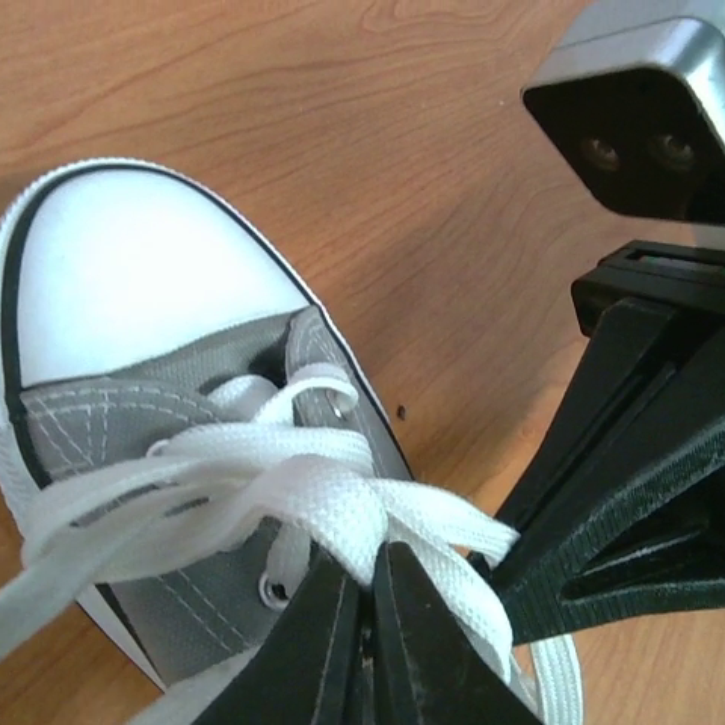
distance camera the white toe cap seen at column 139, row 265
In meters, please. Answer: Roughly 0.13 m
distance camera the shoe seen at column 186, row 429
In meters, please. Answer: Roughly 0.11 m
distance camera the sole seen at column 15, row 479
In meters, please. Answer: Roughly 0.11 m
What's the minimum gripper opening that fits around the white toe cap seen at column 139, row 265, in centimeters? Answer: Roughly 5 cm
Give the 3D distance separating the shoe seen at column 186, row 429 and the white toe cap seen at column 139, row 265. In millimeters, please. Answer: Roughly 39 mm
